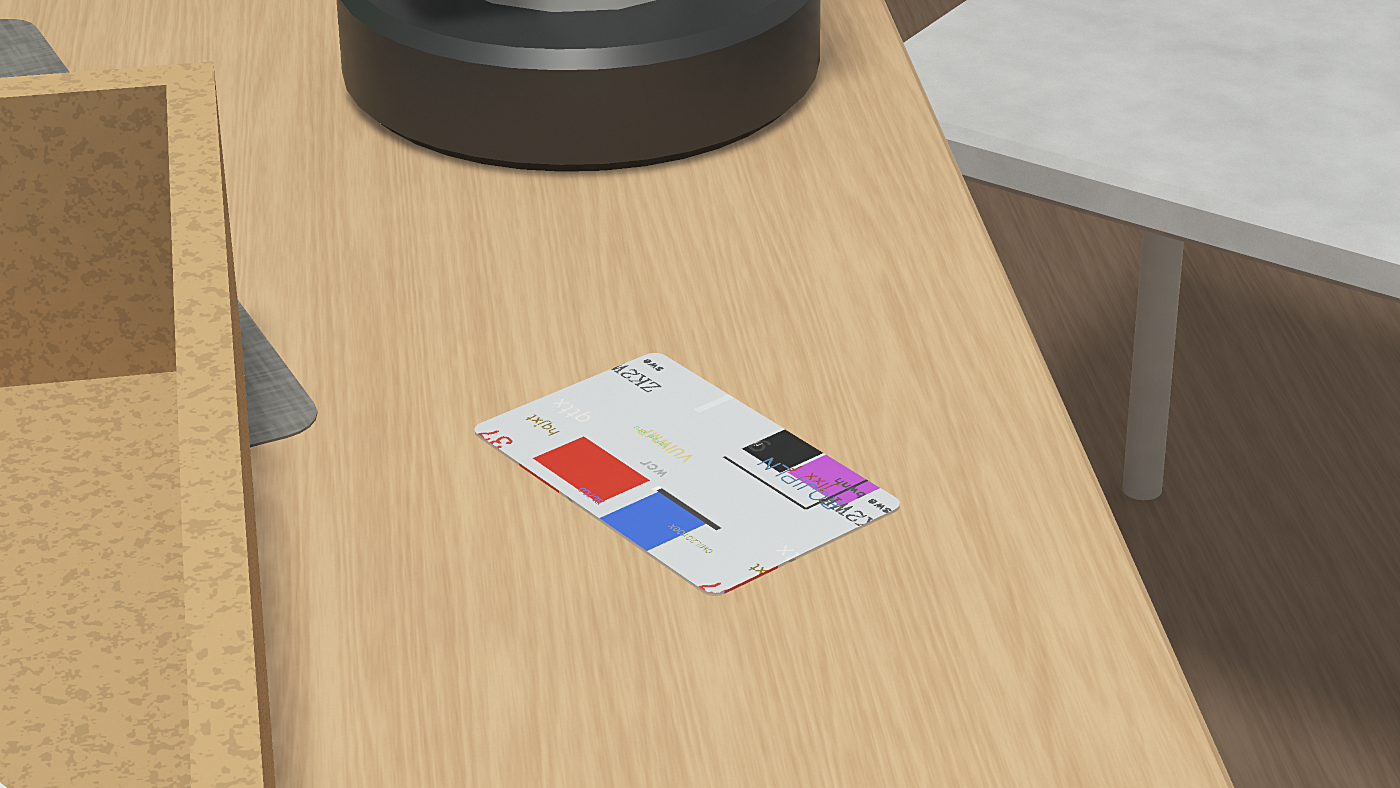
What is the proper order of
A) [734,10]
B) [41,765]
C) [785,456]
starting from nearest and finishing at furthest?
[41,765]
[785,456]
[734,10]

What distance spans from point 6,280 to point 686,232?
0.571 feet

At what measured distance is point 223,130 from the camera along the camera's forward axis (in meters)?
0.789

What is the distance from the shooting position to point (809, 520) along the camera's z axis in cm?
62.2

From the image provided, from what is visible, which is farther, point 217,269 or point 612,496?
point 612,496

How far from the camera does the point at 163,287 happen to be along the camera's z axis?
2.166 ft

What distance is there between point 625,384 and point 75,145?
134mm

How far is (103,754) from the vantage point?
550 millimetres

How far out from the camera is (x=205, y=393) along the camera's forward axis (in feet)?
1.716

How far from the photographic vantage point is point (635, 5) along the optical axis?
2.533 feet

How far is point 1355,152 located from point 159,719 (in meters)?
1.063

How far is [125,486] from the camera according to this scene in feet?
2.067

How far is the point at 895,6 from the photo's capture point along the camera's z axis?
281.8cm

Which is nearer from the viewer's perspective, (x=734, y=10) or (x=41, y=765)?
(x=41, y=765)

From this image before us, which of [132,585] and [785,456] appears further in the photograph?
[785,456]

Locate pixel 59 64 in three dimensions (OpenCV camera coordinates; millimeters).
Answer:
(-181, -93, 825)

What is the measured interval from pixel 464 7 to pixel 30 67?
137 millimetres

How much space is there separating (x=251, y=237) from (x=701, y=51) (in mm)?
125

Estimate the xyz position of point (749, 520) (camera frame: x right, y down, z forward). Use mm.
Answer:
(11, 27, 622)

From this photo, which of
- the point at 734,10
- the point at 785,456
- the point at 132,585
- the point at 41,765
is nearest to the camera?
the point at 41,765

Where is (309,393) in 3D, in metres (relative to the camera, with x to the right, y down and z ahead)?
(-0.090, 0.000, 0.670)

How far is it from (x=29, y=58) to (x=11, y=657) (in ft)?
0.974

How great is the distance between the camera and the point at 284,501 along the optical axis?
24.85 inches
